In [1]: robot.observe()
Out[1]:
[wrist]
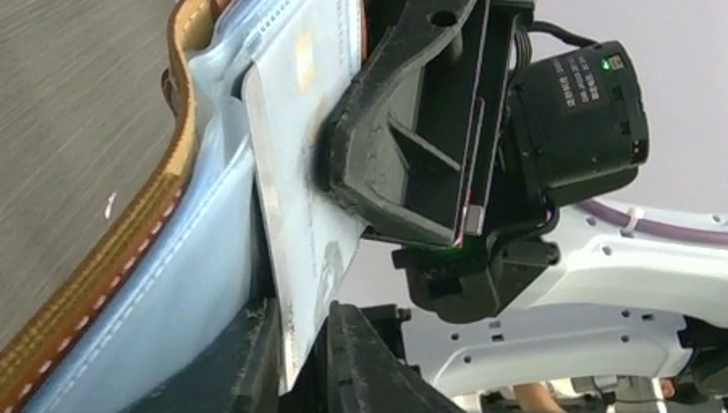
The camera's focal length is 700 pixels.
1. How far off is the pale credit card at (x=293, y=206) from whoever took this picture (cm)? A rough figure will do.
14cm
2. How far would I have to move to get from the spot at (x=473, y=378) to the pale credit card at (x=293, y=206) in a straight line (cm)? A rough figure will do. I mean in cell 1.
39cm
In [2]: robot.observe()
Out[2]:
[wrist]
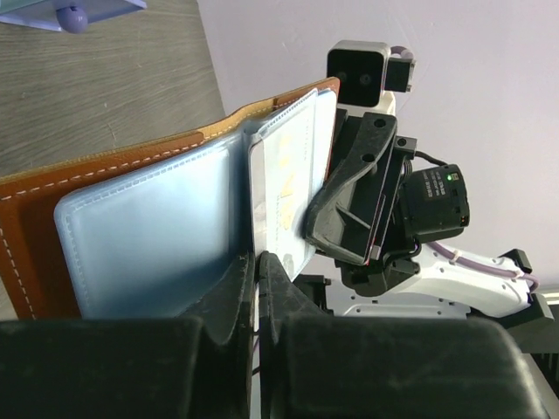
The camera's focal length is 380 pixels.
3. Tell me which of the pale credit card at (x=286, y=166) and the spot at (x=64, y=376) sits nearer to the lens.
The spot at (x=64, y=376)
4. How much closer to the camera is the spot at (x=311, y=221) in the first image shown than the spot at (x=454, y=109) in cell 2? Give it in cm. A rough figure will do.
54cm
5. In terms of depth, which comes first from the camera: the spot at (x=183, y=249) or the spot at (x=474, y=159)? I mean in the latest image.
The spot at (x=183, y=249)
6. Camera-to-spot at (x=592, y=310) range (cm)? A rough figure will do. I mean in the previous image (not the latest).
50cm
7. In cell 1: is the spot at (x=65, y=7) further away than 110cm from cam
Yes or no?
No
